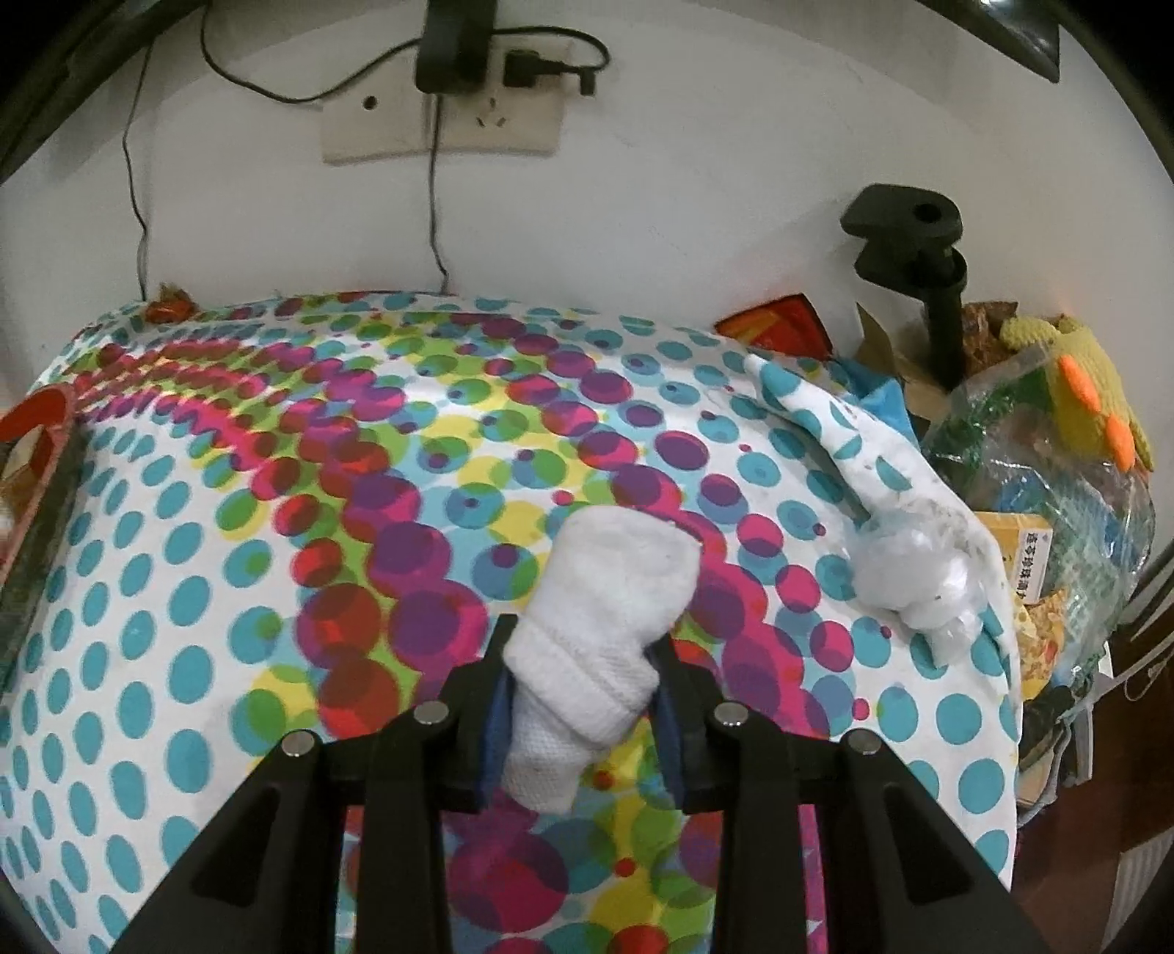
In the real world, how wide is the white sock?
=> 3.3cm
How far is the white sock seen at (606, 617) to the plastic wad seen at (918, 588)?
=> 14.1cm
